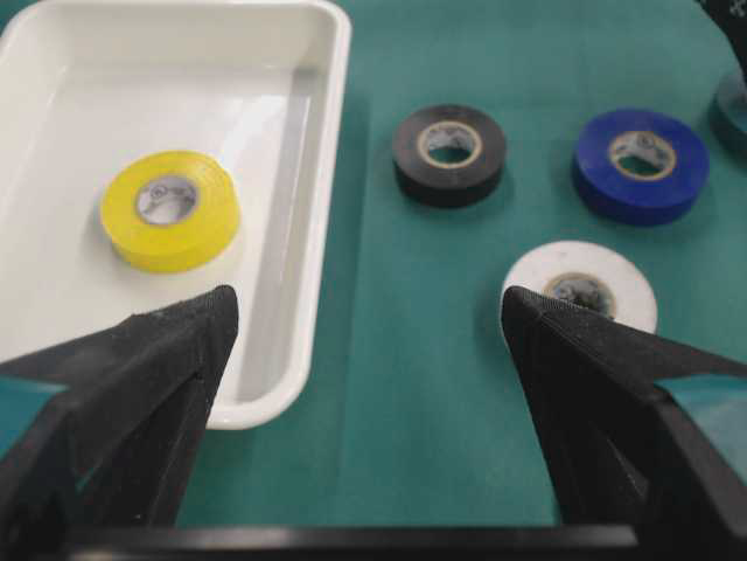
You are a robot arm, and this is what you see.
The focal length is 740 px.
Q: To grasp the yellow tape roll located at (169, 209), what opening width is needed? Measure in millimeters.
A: ~73 millimeters
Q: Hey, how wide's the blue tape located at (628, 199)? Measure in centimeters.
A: ~7.2 centimeters
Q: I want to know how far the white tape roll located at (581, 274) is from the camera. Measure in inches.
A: ~15.2 inches
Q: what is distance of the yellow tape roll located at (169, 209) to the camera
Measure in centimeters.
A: ~43.1 centimeters
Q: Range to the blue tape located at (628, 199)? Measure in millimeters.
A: ~411 millimeters
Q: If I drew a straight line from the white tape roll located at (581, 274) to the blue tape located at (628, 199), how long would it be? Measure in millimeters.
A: ~59 millimeters
